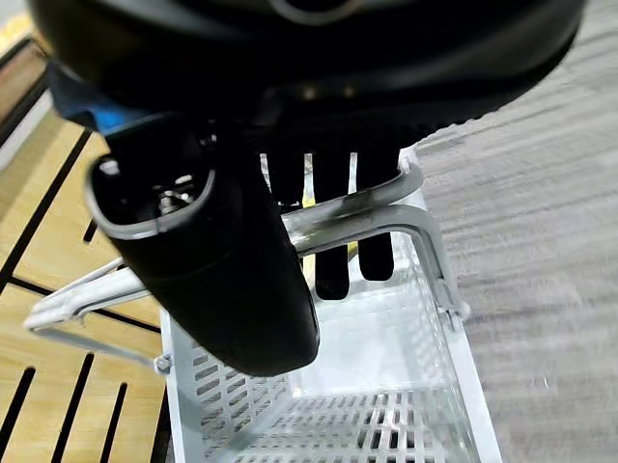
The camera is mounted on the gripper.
[request] I want to know how far the point at (207, 313) is from the camera. Report lengths in cm. Answer in a sentence.
[reply] Relative to the camera, the point at (207, 313) sits at a depth of 6.9 cm.
[request] What is the depth value of the point at (19, 366) in cm? Answer in a sentence.
[reply] The camera is separated from the point at (19, 366) by 45.6 cm.
[request] Given 42 cm, is the point at (183, 389) nearer the camera than that? Reply YES or NO.
[reply] YES
[request] From where this photo was taken, how far away is the point at (556, 126) in cm? Answer in a sentence.
[reply] The camera sees the point at (556, 126) at a depth of 75.9 cm.
[request] What's the distance from my viewpoint to the point at (36, 229) in cm? Answer in a sentence.
[reply] The camera is separated from the point at (36, 229) by 53.2 cm.
[request] Please report the distance between the lens and the point at (323, 231). Report lengths in cm. Answer in a sentence.
[reply] Relative to the camera, the point at (323, 231) sits at a depth of 9.5 cm.
